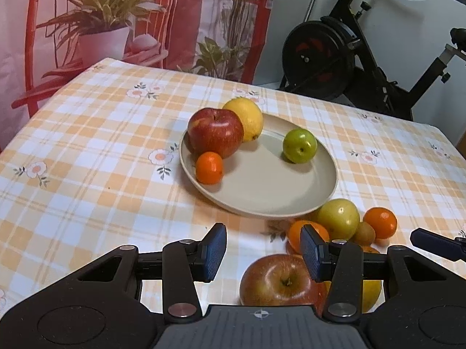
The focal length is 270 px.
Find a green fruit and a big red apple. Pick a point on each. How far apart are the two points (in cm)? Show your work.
Green fruit: pixel (300, 145), depth: about 34.1 cm
Big red apple: pixel (216, 130), depth: about 29.1 cm
Offset across the image: about 9.9 cm
Depth offset = 34.1 - 29.1 = 5.0 cm
Distance = sqrt(offset across the image^2 + depth offset^2) = sqrt(9.9^2 + 5.0^2) = 11.1 cm
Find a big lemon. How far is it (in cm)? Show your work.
Location: (246, 109)
Edges: (235, 98), (258, 136)
Size in pixels = sqrt((258 - 235)^2 + (136 - 98)^2) = 44 px
Actual size: about 6.0 cm
Depth = focal length * actual size / size in pixels = 270 * 6.0 / 44 = 36.8 cm
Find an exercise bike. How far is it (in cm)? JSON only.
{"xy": [321, 49], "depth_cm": 135.0}
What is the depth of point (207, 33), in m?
0.80
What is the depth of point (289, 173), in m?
0.35
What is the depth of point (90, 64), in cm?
51.6
